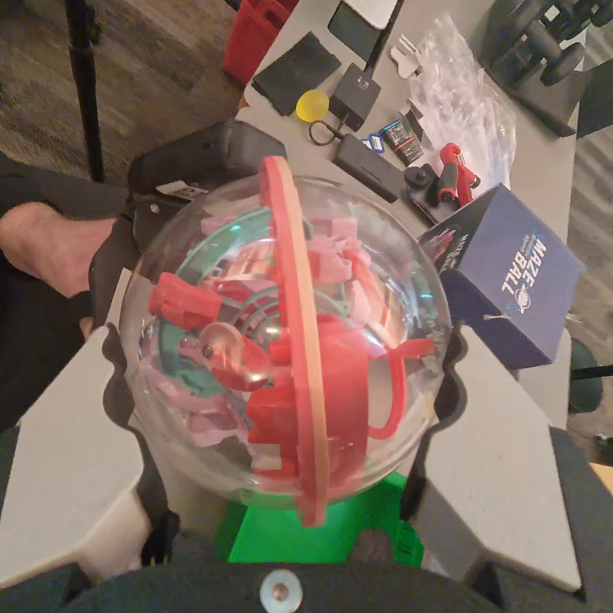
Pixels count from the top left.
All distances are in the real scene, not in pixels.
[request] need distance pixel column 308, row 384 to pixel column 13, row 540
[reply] 0.067 metres
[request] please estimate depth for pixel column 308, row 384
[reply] 0.093 metres
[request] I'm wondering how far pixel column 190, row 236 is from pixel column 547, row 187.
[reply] 1.015 metres
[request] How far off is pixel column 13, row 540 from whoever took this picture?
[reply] 0.051 metres
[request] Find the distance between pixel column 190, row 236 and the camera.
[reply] 0.130 metres
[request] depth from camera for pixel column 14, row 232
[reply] 0.245 metres
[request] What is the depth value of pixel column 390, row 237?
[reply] 0.134 metres
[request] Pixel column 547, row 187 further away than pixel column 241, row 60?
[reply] No
